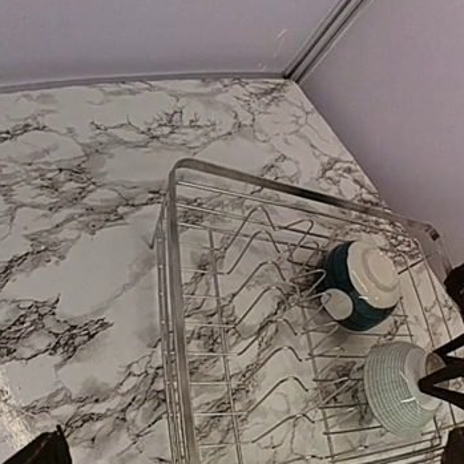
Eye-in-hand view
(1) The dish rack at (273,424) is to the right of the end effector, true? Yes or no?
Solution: Yes
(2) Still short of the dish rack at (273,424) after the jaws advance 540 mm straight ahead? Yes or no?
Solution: No
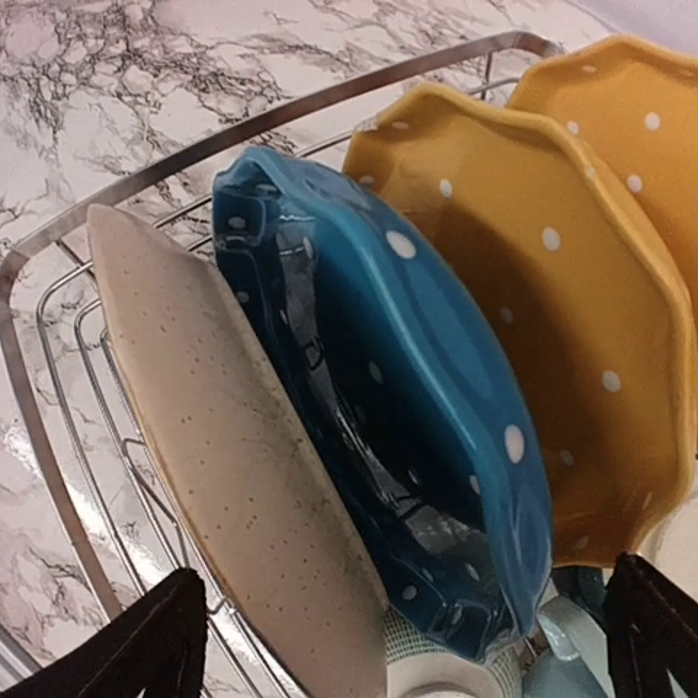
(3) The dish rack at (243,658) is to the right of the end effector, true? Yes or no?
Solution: No
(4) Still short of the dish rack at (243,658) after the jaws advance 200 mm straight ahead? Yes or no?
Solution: No
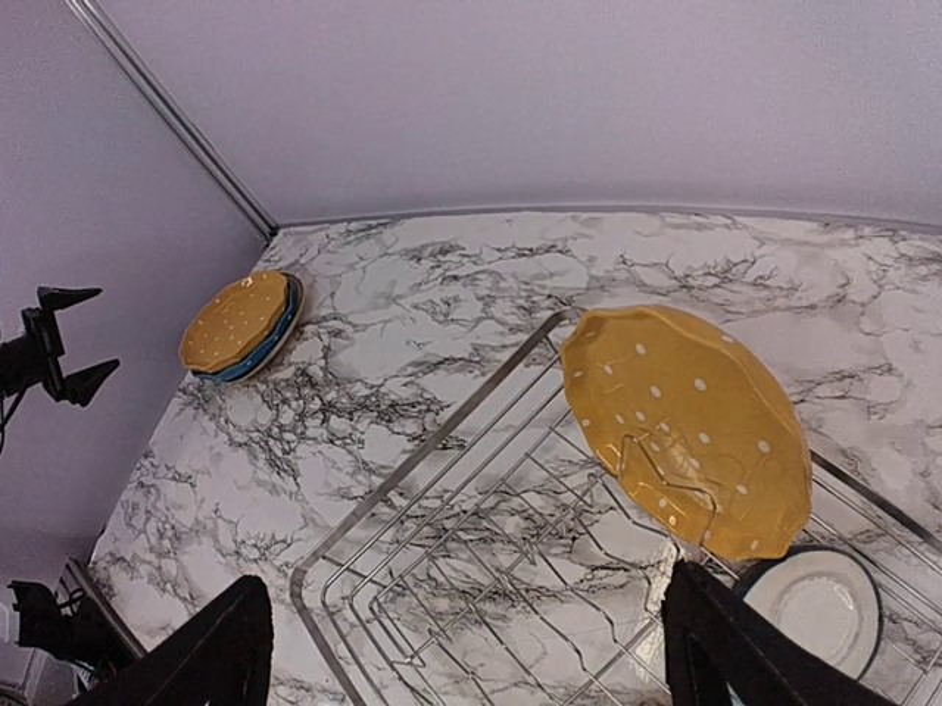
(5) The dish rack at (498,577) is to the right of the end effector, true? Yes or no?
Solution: Yes
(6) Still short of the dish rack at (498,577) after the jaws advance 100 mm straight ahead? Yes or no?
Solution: Yes
